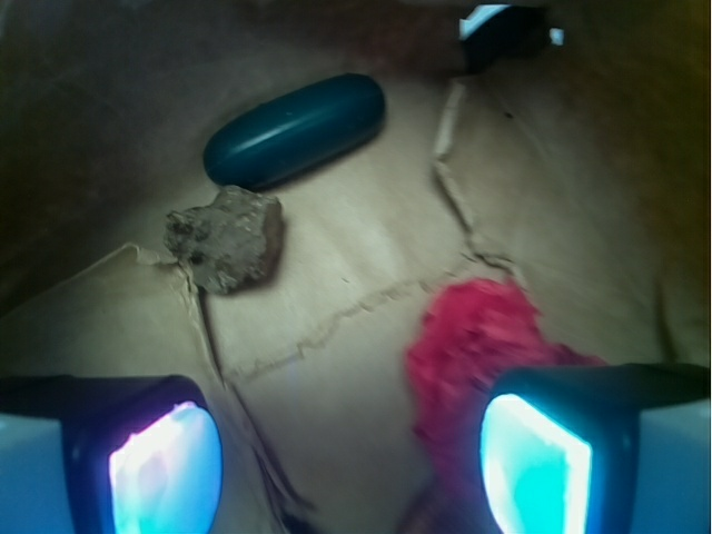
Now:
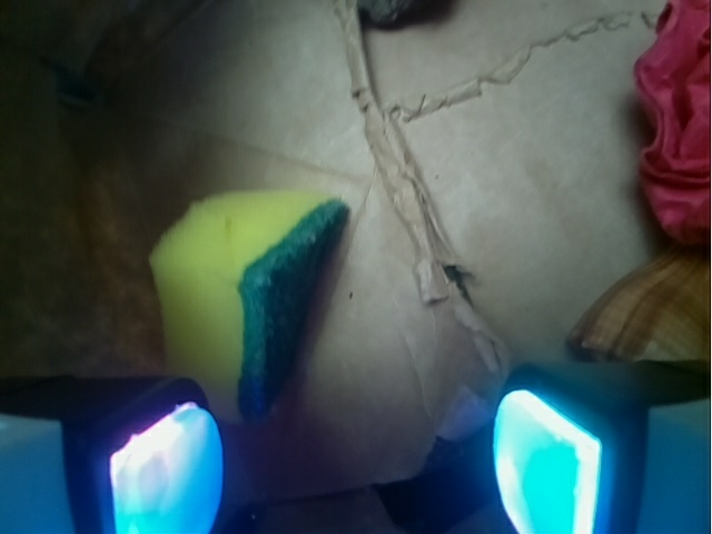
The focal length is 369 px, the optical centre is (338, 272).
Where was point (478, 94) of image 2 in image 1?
[301, 356]
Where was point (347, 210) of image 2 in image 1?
hidden
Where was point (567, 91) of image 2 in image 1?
[366, 351]
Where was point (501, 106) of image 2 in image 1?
[318, 366]
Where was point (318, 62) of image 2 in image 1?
[167, 332]
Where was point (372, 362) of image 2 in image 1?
out of view
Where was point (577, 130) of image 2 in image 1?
[376, 382]
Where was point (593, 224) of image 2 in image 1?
[394, 453]
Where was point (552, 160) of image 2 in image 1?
[359, 407]
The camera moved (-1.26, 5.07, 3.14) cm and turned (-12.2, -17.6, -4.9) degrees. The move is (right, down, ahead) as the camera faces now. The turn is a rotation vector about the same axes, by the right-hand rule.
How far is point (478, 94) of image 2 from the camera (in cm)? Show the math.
Same point in image 1: (301, 356)
Lens distortion: small
With the camera's turn undone = (301, 356) rotated by (12.2, 17.6, 4.9) degrees = (412, 278)
Shift in y = 278 - 94 = 184 px
Pixels from centre = 278 - 272 = 6 px
Depth = (focal length * move down - pixels from centre * move ahead) / shift = (369 * 5.07 - 6 * 3.14) / 184 = (1870.83 - 18.84) / 184 = 1851.99 / 184 = 10.1 cm
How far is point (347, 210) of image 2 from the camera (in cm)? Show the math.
Same point in image 1: hidden, so can't triangulate
Depth by eye ≈ 10.5 cm
